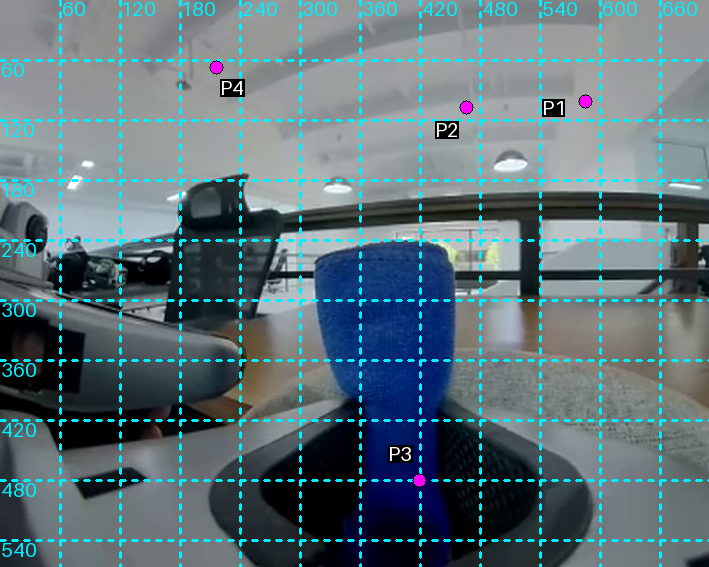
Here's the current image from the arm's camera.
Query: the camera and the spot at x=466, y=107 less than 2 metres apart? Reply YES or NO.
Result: NO
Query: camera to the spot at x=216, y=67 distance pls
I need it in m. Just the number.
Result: 2.97
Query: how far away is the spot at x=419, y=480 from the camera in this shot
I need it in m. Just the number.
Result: 0.09
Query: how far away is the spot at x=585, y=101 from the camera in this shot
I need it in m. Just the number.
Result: 2.39
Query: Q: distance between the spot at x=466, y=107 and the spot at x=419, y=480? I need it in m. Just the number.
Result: 4.93
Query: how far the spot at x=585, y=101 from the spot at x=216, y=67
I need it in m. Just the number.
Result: 5.32
